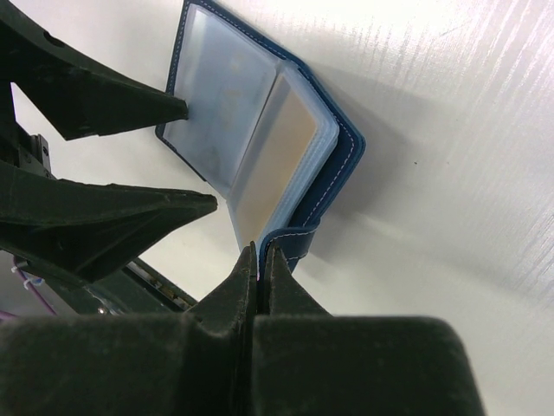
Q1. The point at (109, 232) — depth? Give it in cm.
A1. about 16.5 cm

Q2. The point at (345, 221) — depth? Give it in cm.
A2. about 19.3 cm

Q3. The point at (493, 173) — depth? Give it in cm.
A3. about 14.7 cm

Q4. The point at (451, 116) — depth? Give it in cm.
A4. about 14.9 cm

